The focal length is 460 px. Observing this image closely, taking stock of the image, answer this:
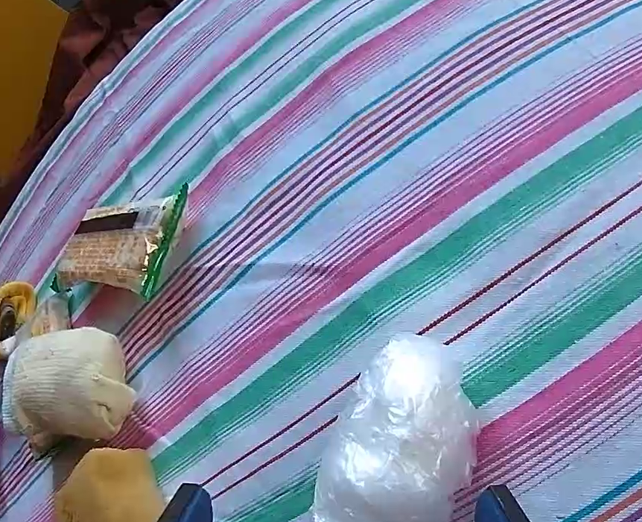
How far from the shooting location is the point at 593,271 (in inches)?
5.20

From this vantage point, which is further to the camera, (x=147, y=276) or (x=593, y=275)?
(x=147, y=276)

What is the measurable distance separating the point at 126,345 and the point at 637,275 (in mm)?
240

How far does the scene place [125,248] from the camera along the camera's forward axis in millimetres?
219

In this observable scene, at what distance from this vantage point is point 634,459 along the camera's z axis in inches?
4.12

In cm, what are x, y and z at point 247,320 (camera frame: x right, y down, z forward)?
(-3.2, 2.5, 19.5)

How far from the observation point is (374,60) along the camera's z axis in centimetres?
21.2

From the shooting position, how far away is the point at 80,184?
32.3 centimetres

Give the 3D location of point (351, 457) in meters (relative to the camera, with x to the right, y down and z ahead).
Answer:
(0.008, 0.052, 0.114)

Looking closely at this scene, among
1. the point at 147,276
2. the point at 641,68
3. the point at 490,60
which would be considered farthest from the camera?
the point at 147,276

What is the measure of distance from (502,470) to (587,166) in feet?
0.365

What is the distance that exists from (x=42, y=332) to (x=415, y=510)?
0.255 m

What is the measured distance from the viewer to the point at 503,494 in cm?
9.4

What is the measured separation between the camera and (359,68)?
0.704 ft

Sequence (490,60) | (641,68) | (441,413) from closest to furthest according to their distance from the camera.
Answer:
(441,413) < (641,68) < (490,60)

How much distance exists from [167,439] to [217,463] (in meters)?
0.035

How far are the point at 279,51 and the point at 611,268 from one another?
8.32 inches

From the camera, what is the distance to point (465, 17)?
196 millimetres

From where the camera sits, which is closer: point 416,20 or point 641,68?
point 641,68

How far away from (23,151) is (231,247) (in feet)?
1.671

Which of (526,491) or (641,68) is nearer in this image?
(526,491)

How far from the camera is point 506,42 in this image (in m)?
0.180

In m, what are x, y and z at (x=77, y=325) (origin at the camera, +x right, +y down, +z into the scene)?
(-0.159, 0.034, 0.267)
